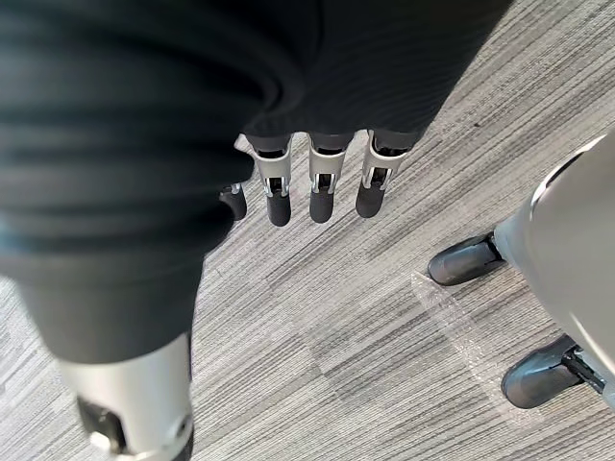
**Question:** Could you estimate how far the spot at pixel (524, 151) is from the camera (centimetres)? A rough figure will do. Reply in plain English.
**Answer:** Seen from the camera, the spot at pixel (524, 151) lies at a depth of 49cm.

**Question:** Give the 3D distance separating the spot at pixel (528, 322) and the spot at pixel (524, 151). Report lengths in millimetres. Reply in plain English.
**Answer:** Going straight from the spot at pixel (528, 322) to the spot at pixel (524, 151) covers 290mm.

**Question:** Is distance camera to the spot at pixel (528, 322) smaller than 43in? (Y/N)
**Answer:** Y.

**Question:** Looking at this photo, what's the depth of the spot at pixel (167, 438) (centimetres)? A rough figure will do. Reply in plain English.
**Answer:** From the viewpoint of this photo, the spot at pixel (167, 438) is 7cm away.

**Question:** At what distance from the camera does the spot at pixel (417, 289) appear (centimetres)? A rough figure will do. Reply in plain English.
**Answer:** The camera is separated from the spot at pixel (417, 289) by 56cm.

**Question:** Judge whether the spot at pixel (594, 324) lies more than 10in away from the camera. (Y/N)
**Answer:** N.

